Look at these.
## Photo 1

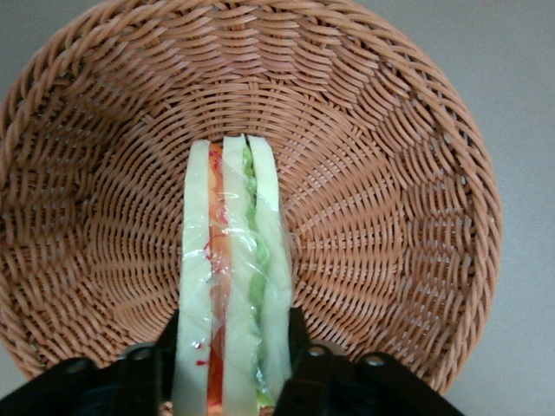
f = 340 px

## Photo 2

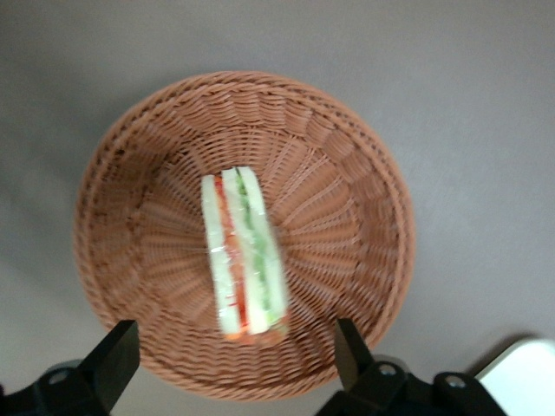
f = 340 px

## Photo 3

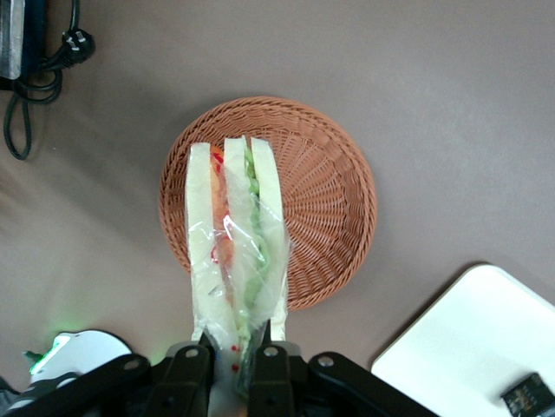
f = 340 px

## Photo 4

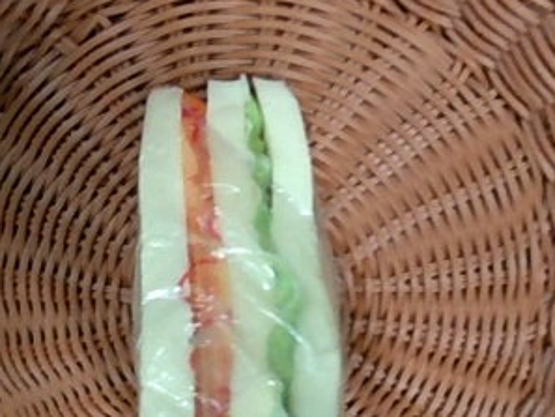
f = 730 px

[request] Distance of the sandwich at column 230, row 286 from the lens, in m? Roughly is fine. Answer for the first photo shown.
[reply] Approx. 0.14 m.
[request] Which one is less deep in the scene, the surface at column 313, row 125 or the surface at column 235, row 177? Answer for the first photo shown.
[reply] The surface at column 235, row 177.
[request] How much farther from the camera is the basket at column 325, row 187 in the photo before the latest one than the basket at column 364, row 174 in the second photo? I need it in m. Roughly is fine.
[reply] 0.18 m.
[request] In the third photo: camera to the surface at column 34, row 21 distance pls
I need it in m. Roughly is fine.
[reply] Approx. 0.44 m.
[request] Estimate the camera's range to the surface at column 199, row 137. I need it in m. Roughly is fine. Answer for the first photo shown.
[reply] Approx. 0.21 m.
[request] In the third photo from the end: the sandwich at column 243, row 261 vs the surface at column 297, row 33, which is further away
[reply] The surface at column 297, row 33.
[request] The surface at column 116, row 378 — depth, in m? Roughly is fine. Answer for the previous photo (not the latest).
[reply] Approx. 0.10 m.
